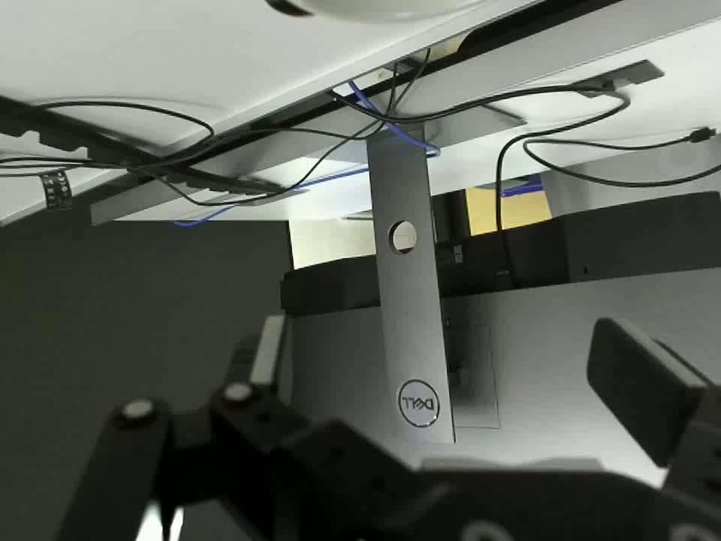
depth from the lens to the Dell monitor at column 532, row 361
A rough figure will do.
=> ~0.66 m
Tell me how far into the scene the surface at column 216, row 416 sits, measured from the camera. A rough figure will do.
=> ~0.11 m
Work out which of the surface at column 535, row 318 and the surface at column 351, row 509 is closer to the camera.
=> The surface at column 351, row 509
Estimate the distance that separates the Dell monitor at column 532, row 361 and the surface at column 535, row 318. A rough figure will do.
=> ~0.05 m
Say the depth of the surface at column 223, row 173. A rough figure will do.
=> ~0.79 m
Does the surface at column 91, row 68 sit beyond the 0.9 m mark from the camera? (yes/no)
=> No
